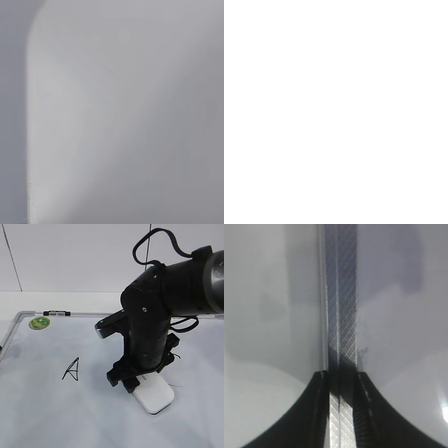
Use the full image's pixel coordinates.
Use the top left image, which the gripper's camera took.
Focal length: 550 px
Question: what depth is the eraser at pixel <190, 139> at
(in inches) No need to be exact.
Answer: 4

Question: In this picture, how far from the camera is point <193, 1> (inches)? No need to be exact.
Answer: 4

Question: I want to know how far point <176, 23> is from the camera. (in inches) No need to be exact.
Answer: 4

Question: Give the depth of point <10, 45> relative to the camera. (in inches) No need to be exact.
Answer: 5

